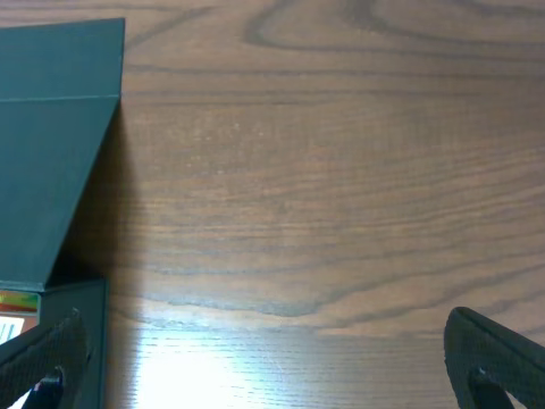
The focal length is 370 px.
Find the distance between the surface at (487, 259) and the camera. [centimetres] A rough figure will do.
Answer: Looks like 29 cm.
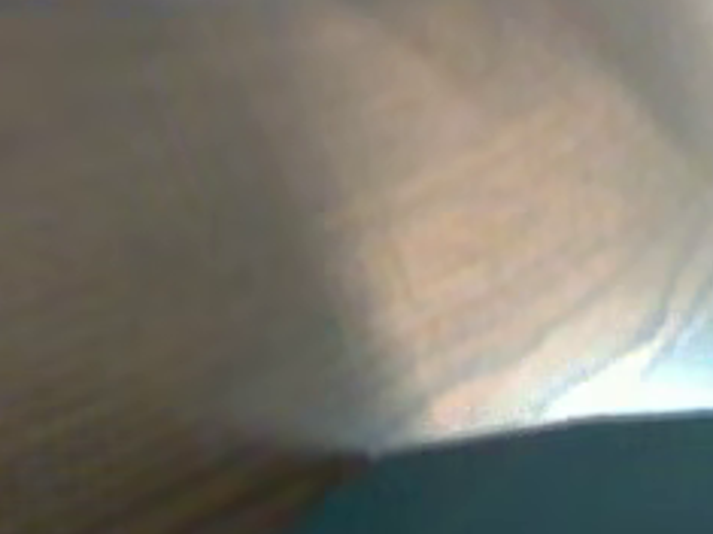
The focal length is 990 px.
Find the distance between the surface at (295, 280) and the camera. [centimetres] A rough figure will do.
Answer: Looks like 33 cm.
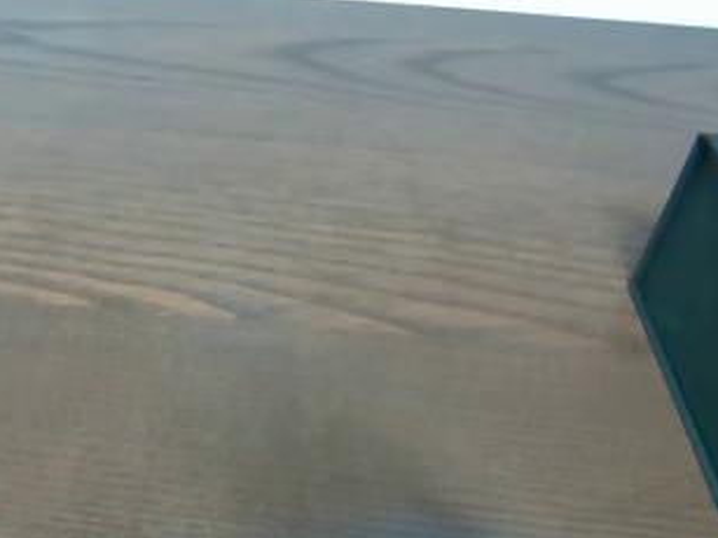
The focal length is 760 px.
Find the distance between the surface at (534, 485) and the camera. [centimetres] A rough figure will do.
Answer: Looks like 27 cm.
